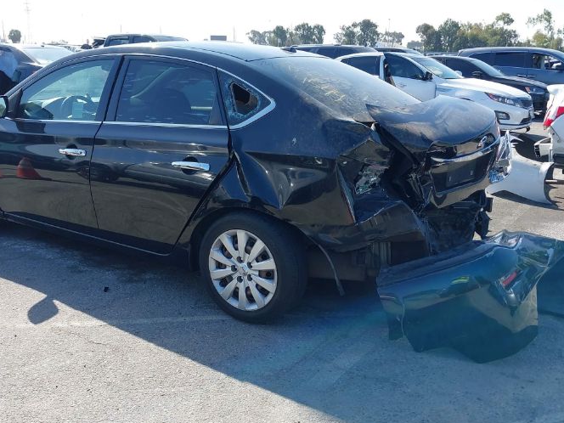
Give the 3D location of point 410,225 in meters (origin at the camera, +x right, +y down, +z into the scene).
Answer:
(0.77, 0.08, 3.94)

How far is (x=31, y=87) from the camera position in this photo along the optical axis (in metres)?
5.29

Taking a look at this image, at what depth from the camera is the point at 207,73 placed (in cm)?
440

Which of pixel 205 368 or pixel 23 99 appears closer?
pixel 205 368

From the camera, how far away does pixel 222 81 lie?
14.2 feet

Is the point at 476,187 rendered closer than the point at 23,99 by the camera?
Yes

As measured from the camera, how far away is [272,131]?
13.2ft

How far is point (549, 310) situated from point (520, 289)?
34.1 inches

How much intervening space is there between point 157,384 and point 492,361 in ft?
6.17

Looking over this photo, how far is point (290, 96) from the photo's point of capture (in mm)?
4087

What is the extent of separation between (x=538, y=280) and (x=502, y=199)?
403 cm

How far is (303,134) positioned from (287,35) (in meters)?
74.9

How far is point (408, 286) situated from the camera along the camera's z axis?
3720 millimetres

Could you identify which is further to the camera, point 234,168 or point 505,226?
point 505,226

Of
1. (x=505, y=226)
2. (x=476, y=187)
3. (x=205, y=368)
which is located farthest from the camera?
(x=505, y=226)

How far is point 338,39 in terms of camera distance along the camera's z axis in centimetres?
7588

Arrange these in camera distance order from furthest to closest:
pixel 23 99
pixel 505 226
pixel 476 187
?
1. pixel 505 226
2. pixel 23 99
3. pixel 476 187

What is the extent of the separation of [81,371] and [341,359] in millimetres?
1482

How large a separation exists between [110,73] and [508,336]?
3281mm

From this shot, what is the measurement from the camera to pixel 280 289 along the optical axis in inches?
158

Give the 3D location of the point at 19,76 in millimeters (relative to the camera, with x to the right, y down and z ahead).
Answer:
(-5234, -2697, 12852)

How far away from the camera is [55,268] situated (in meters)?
5.16

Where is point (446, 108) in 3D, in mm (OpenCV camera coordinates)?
(1109, -696, 4437)
